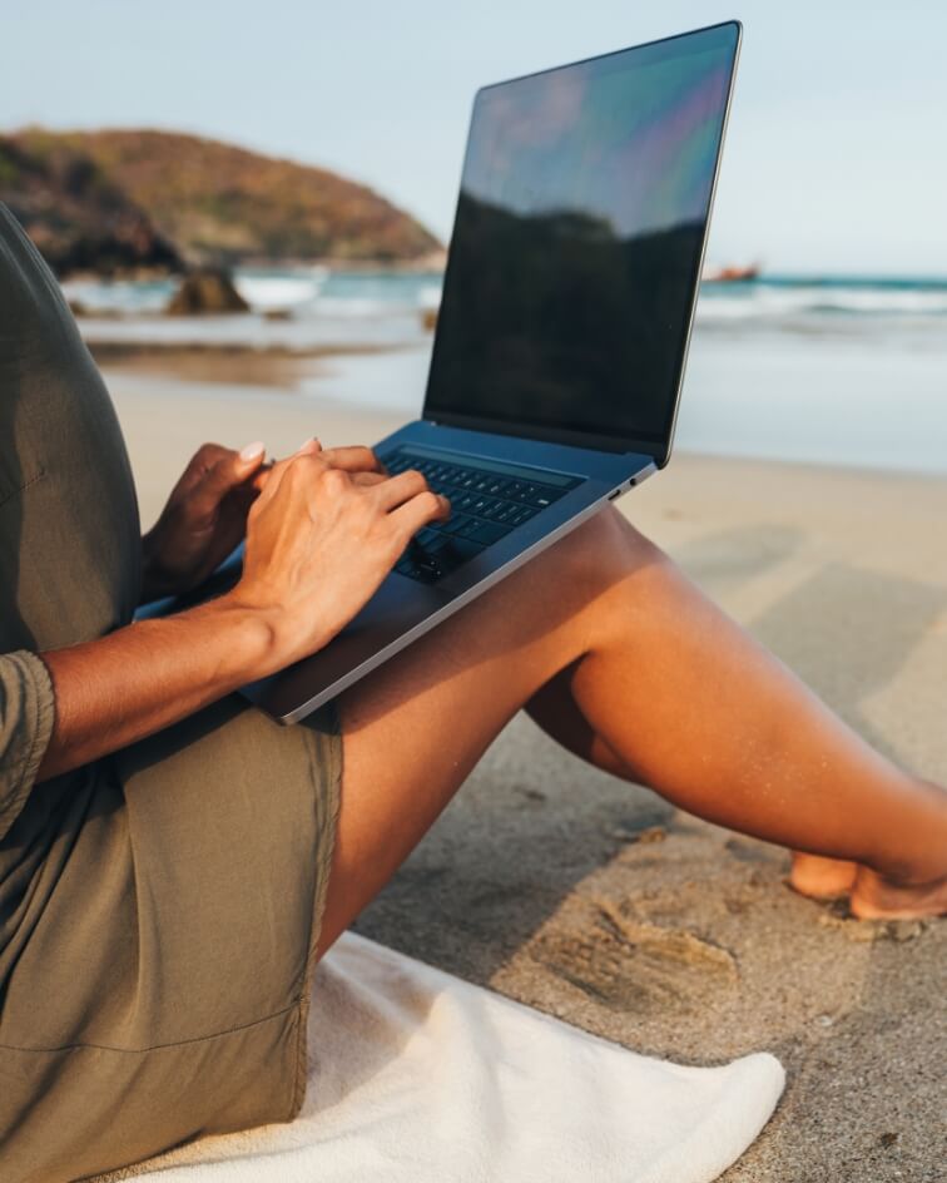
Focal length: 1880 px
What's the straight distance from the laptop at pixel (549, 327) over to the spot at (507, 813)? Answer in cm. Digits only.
46.1

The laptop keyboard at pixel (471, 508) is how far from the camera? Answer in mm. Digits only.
989

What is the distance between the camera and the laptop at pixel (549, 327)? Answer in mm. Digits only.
1072

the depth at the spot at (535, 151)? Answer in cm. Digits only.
110.9

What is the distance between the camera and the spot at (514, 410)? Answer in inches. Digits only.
43.3

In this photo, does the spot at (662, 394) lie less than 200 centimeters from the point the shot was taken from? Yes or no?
yes

